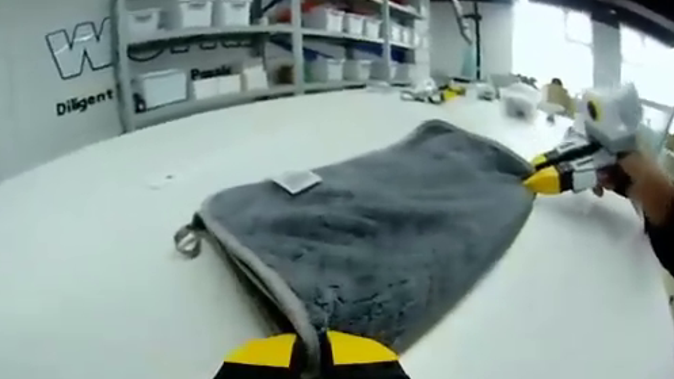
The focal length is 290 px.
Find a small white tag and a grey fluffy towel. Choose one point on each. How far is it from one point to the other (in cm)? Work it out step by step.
Small white tag: at (294, 182), depth ≈ 23.7 cm
Grey fluffy towel: at (368, 255), depth ≈ 16.2 cm
Difference in the image plane ≈ 6.6 cm
Depth difference = 23.7 - 16.2 = 7.5 cm
Distance = √(difference in the image plane² + depth difference²) = √(6.6² + 7.5²) = 10.0 cm
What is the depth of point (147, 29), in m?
1.545
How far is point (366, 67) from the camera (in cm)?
319.0
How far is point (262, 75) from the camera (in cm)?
248.9
